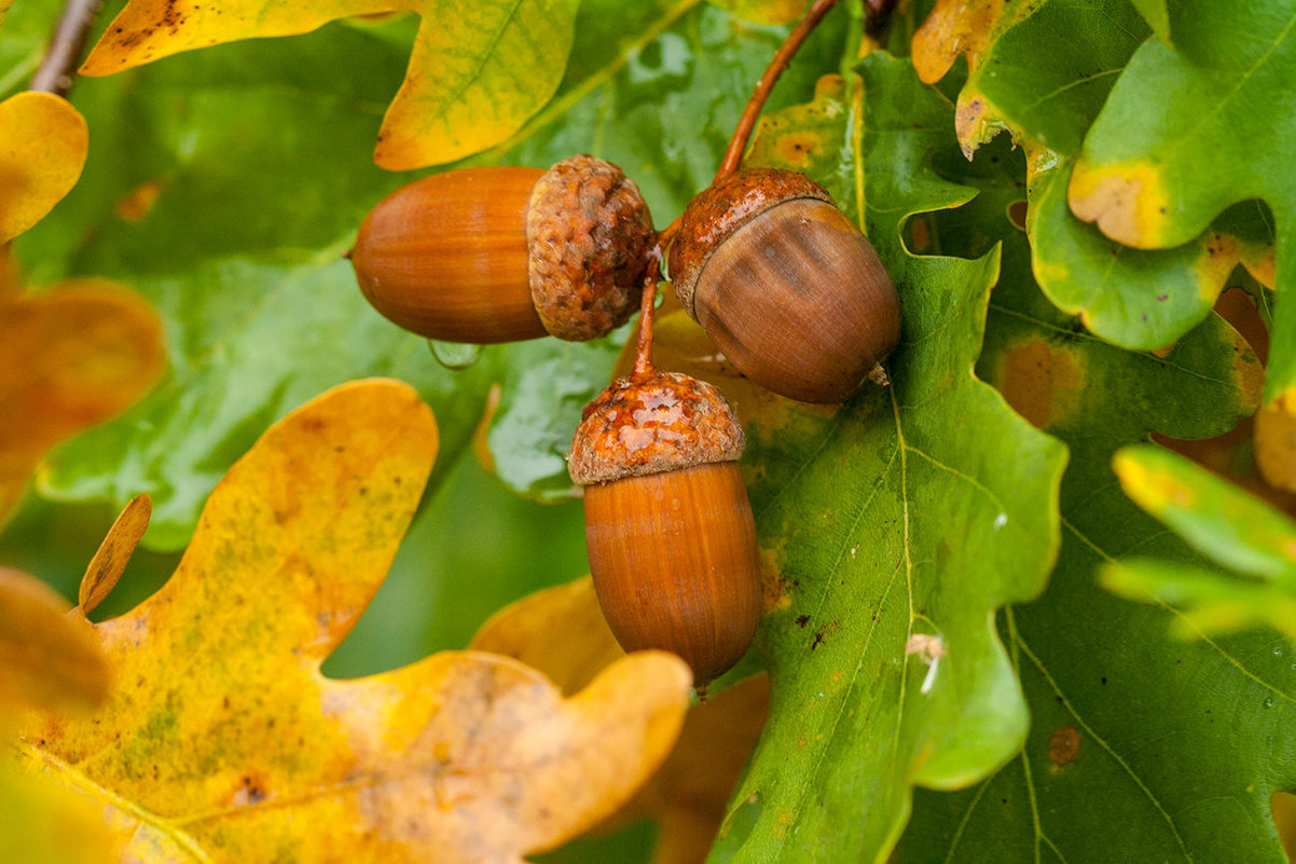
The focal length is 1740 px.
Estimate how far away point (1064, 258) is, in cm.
14.6
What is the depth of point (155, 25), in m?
0.16
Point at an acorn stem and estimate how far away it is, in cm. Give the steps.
Location: (647, 313)
Opposite edges: (640, 376), (659, 238)
Size in the image = sqrt((659 - 640)^2 + (376 - 238)^2) = 139 px
Real size ≈ 1.3 cm
Depth = focal length * real size / size in the image = 1740 * 1.3 / 139 = 16.3 cm
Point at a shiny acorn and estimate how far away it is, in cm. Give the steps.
Location: (669, 518)
Opposite edges: (637, 372), (703, 682)
Size in the image = sqrt((703 - 637)^2 + (682 - 372)^2) = 317 px
Real size ≈ 2.8 cm
Depth = focal length * real size / size in the image = 1740 * 2.8 / 317 = 15.4 cm
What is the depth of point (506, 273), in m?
0.17
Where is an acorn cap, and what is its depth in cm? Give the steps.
Location: (588, 247)
Opposite edges: (584, 339), (589, 155)
Size in the image = sqrt((589 - 584)^2 + (339 - 155)^2) = 184 px
Real size ≈ 1.8 cm
Depth = focal length * real size / size in the image = 1740 * 1.8 / 184 = 17.0 cm
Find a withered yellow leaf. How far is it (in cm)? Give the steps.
Location: (308, 734)
Opposite edges: (101, 625), (661, 759)
Size in the image = sqrt((661 - 101)^2 + (759 - 625)^2) = 576 px
Real size ≈ 5.1 cm
Depth = focal length * real size / size in the image = 1740 * 5.1 / 576 = 15.4 cm
